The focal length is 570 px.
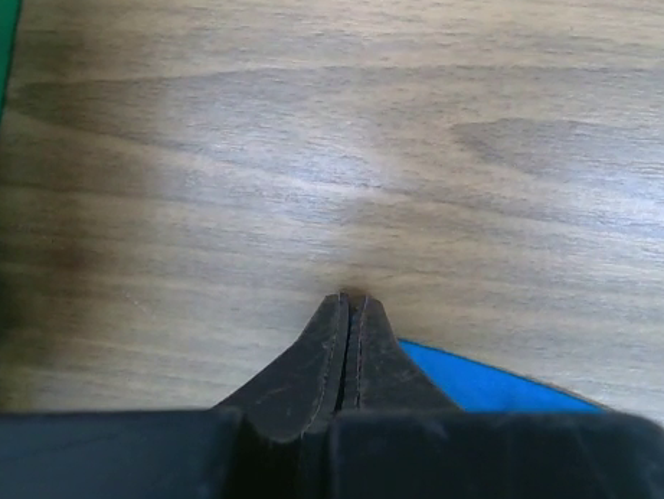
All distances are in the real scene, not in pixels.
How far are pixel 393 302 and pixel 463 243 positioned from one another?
0.079 ft

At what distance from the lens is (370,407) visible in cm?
7.7

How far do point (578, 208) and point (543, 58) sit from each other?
0.04 m

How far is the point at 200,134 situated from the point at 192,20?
0.093 ft

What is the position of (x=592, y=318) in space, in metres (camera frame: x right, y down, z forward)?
(0.068, 0.018, 0.142)

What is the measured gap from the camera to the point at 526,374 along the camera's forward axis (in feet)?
0.48

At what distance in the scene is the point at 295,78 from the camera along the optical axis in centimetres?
14.4

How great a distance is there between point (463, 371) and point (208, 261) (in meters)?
0.07

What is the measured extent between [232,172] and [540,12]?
8.7cm

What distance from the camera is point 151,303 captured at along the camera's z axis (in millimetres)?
159

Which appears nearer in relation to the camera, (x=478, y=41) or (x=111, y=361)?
(x=478, y=41)

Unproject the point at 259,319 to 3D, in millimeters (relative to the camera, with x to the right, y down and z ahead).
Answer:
(-19, 19, 155)

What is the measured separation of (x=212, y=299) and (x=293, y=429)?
0.09 metres

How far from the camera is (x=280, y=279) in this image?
153mm

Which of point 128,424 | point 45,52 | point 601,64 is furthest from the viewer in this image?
point 45,52

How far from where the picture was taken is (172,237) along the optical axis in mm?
155

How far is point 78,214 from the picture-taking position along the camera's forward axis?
0.519 ft

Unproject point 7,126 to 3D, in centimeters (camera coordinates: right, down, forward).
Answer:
(-8.7, -3.3, 15.7)

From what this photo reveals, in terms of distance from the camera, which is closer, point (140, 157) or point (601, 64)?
point (601, 64)

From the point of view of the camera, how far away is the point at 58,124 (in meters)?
0.15

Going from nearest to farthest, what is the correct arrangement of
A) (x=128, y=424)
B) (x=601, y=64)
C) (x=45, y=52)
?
(x=128, y=424) < (x=601, y=64) < (x=45, y=52)

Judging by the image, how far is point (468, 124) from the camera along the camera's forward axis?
13.9 centimetres

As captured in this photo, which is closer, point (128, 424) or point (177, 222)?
point (128, 424)
